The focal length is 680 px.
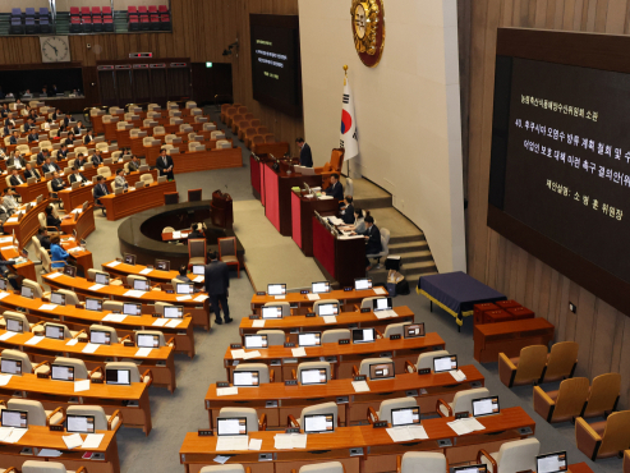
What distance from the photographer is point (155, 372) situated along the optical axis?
10106 millimetres

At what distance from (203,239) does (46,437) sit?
24.1 ft

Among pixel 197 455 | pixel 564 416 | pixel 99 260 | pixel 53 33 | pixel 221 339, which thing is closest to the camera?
pixel 197 455

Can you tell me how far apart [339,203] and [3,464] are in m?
8.60

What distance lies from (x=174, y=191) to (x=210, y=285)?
841 cm

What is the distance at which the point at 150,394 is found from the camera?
10.1 m

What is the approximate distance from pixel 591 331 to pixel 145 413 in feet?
20.6

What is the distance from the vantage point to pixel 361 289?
12.3 m

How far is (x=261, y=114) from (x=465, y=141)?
52.5 ft

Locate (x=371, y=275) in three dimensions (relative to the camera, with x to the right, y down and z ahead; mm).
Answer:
(1131, 783, 13712)

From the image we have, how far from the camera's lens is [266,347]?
10.2 meters

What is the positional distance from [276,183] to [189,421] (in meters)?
7.95

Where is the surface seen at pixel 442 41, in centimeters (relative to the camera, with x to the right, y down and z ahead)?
(227, -347, 1212)

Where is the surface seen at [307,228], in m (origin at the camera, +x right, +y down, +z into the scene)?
(-0.17, -0.18, 14.90)

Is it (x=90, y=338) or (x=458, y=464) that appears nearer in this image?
(x=458, y=464)

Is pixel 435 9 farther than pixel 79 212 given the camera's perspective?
No

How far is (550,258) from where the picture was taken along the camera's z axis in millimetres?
9858

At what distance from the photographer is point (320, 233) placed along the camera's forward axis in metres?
14.1

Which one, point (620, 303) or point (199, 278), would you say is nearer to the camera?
point (620, 303)

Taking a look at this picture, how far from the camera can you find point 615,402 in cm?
902

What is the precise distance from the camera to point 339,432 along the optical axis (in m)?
7.72

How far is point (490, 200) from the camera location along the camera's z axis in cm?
1140

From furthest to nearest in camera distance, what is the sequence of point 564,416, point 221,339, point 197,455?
point 221,339 > point 564,416 > point 197,455
